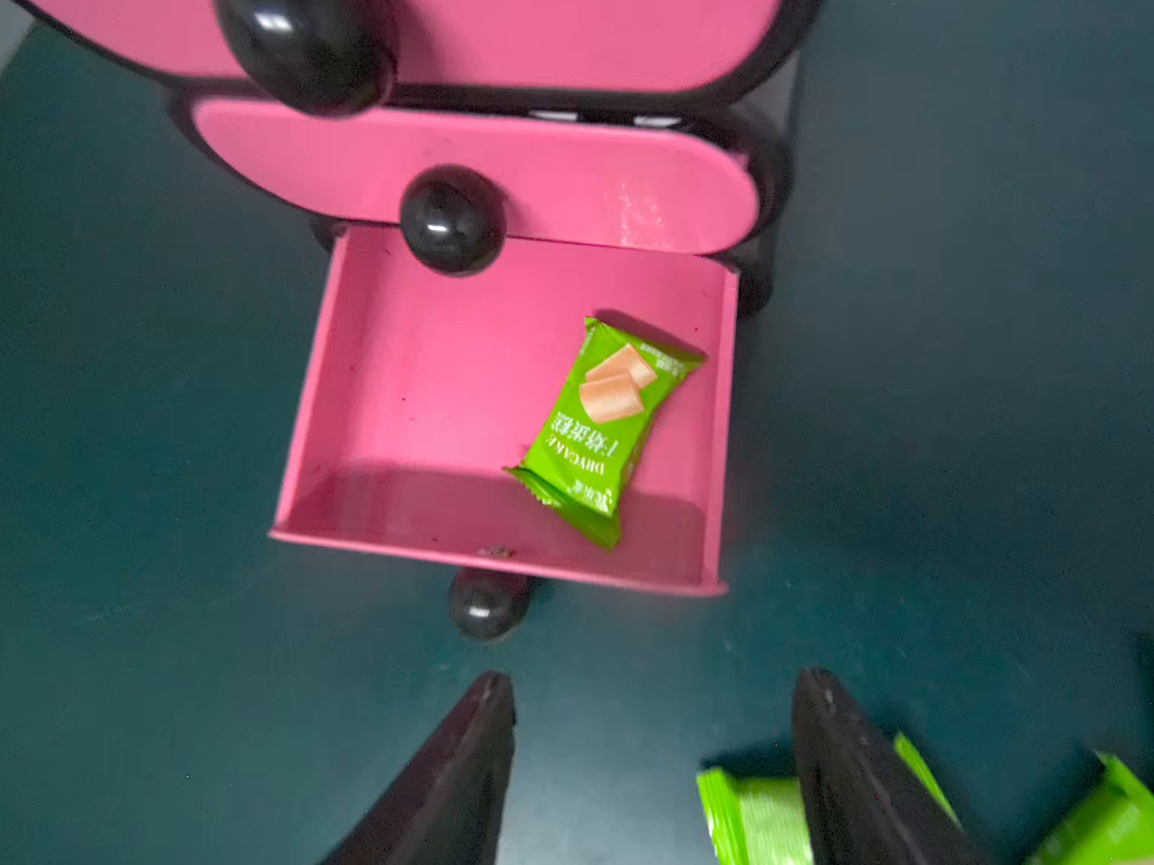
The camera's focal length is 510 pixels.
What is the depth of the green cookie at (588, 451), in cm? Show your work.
True span ≈ 7.7 cm
Edge pixels: (560, 514), (642, 338)
Span in pixels = √((642 - 560)² + (514 - 338)²) = 194 px
Distance from the camera = focal length · true span / span in pixels = 510 · 7.7 / 194 = 20.2 cm
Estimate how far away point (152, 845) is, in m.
0.219
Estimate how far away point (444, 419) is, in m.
0.237
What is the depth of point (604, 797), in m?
0.200
